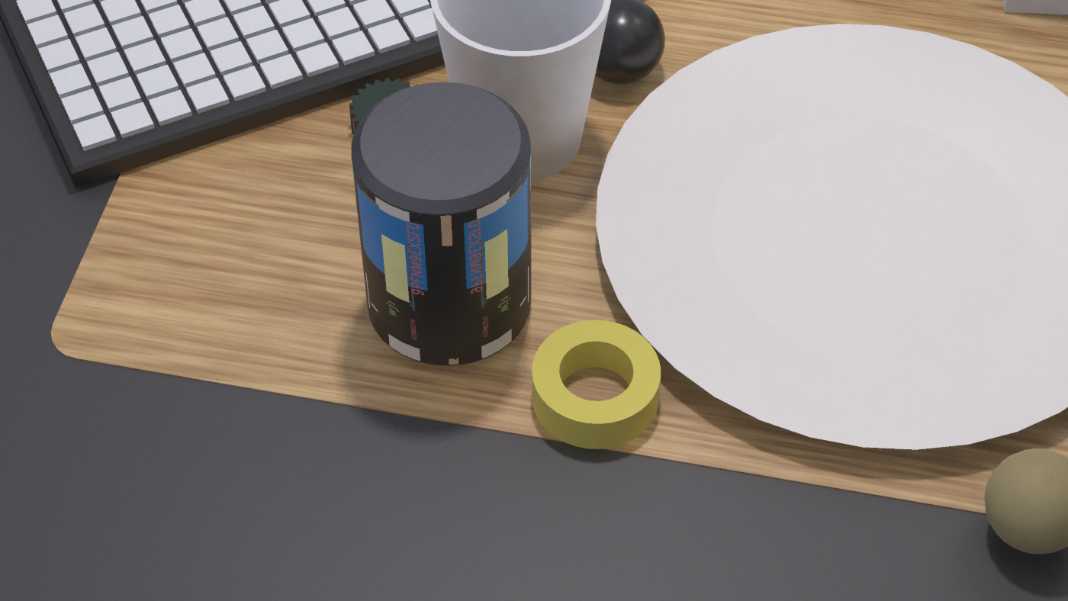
The depth of the ball at (x=1030, y=501) is 0.794 metres.
In camera coordinates, the plate at (x=850, y=234) has a depth of 0.925 metres.
The cup at (x=529, y=75) is at a depth of 0.881 metres.
The actual distance between the cup at (x=529, y=75) and the ball at (x=1030, y=501) is close to 0.282 metres.
In camera coordinates, the point at (x=565, y=131) has a depth of 0.929 metres.
Looking at the point at (x=354, y=149) and the point at (x=19, y=164), the one further back is the point at (x=19, y=164).
The estimated depth of the point at (x=205, y=188) from the camera is 0.949 metres.
Relative to the camera, the point at (x=346, y=161) sits at a depth of 0.959 metres.
